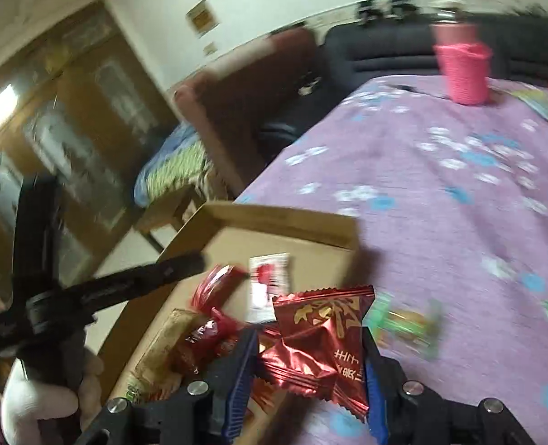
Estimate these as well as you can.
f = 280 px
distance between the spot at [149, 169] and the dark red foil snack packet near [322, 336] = 2535 mm
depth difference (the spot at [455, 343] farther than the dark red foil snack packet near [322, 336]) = 42 mm
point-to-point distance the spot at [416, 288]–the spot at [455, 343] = 55 mm
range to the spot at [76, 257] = 2444 mm
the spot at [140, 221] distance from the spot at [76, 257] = 1666 mm
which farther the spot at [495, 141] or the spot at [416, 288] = the spot at [495, 141]
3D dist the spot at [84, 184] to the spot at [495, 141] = 3173 mm
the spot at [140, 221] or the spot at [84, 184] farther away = the spot at [84, 184]
